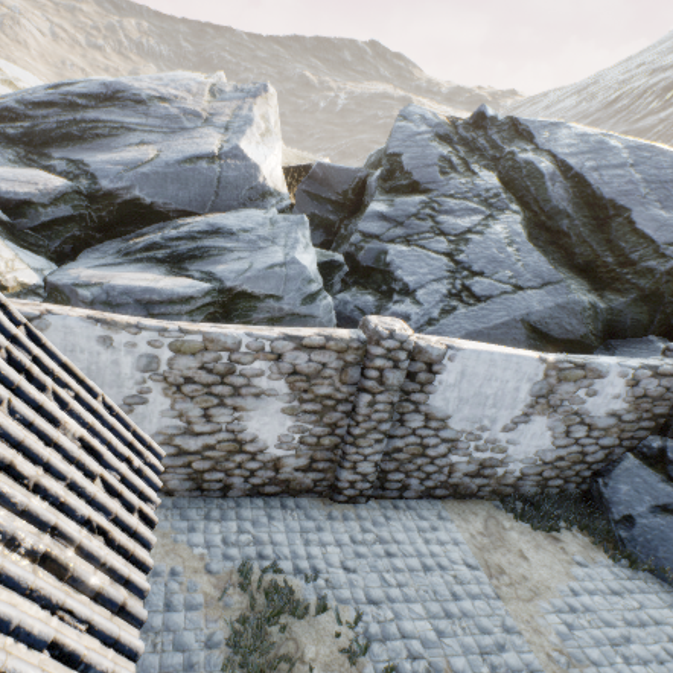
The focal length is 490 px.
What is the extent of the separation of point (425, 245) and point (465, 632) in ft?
28.3

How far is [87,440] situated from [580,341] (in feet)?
35.2

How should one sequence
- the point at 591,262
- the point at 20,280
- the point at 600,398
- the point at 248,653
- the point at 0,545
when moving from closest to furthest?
the point at 0,545
the point at 248,653
the point at 600,398
the point at 20,280
the point at 591,262

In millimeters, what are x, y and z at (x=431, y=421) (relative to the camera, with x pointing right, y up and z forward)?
(1538, -1397, 8363)

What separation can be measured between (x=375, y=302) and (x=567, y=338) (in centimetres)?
429

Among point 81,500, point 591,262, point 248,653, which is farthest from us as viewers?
point 591,262

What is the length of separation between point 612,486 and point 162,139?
15.8m

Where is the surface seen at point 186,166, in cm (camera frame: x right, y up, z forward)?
(-459, 516, 1425)

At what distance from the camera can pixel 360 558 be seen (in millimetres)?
7507

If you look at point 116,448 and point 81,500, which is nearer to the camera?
point 81,500

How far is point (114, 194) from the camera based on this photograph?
43.8ft

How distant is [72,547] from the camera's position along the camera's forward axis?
8.71ft

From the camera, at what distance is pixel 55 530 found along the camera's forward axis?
8.51ft

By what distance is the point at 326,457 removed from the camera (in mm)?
8146

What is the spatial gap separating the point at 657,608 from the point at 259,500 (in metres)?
6.26

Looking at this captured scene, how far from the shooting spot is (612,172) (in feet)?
45.0

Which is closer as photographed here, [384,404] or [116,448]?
[116,448]

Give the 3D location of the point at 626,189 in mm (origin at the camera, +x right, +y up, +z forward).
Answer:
(7363, 3800, 13241)

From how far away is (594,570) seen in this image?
27.7ft

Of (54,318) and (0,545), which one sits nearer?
(0,545)

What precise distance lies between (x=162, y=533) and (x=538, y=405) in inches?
256

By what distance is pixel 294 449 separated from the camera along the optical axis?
26.0 ft

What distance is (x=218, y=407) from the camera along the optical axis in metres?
7.25
